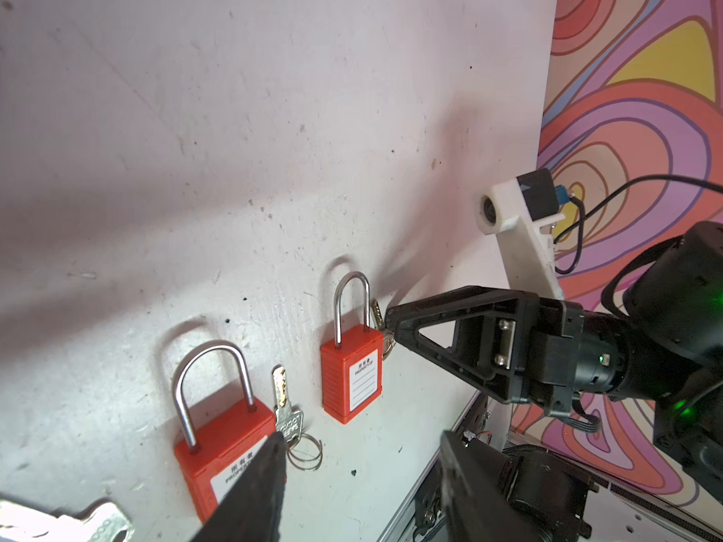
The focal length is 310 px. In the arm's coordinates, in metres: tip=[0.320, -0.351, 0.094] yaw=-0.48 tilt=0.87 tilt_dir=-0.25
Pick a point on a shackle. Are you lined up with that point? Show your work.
Shackle: pixel (215, 345)
Spot straight below the gripper: (238, 366)
Gap right in the picture ~ -0.009 m
Gap up in the picture ~ 0.013 m
Picture right, in the arm's axes = (cos(yaw), sin(yaw)) = (cos(-0.48), sin(-0.48)) = (0.887, -0.462)
Picture up, in the arm's axes = (-sin(yaw), cos(yaw)) = (0.462, 0.887)
Move = gap right * picture right + gap up * picture up = -0.009 * (0.887, -0.462) + 0.013 * (0.462, 0.887) = (-0.002, 0.016) m
Goal = tip + move = (0.320, -0.351) + (-0.002, 0.016) = (0.318, -0.335) m
Length of the move = sqrt((-0.002)**2 + 0.016**2) = 0.016 m
Lined up (within 0.02 m)? 0.016 < 0.02, so yes
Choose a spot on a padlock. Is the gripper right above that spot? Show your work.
Padlock: pixel (351, 353)
Spot straight below the gripper: (238, 366)
Gap right in the picture ~ 0.065 m
Gap up in the picture ~ -0.020 m (as if seen from straight overhead; perspective puts the point's pixel above the landing spot)
Picture right, in the arm's axes = (cos(yaw), sin(yaw)) = (cos(-0.48), sin(-0.48)) = (0.887, -0.462)
Picture up, in the arm's axes = (-sin(yaw), cos(yaw)) = (0.462, 0.887)
Move = gap right * picture right + gap up * picture up = 0.065 * (0.887, -0.462) + (-0.020) * (0.462, 0.887) = (0.048, -0.048) m
Goal = tip + move = (0.320, -0.351) + (0.048, -0.048) = (0.368, -0.399) m
Length of the move = sqrt(0.048**2 + (-0.048)**2) = 0.068 m
Lined up (within 0.02 m)? 0.068 >= 0.02, so no
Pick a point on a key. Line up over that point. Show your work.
Key: pixel (289, 417)
Spot straight below the gripper: (238, 366)
Gap right in the picture ~ 0.031 m
Gap up in the picture ~ -0.051 m
Picture right, in the arm's axes = (cos(yaw), sin(yaw)) = (cos(-0.48), sin(-0.48)) = (0.887, -0.462)
Picture up, in the arm's axes = (-sin(yaw), cos(yaw)) = (0.462, 0.887)
Move = gap right * picture right + gap up * picture up = 0.031 * (0.887, -0.462) + (-0.051) * (0.462, 0.887) = (0.004, -0.060) m
Goal = tip + move = (0.320, -0.351) + (0.004, -0.060) = (0.324, -0.411) m
Length of the move = sqrt(0.004**2 + (-0.060)**2) = 0.060 m
Lined up to begin with (within 0.02 m)? 0.060 >= 0.02, so no
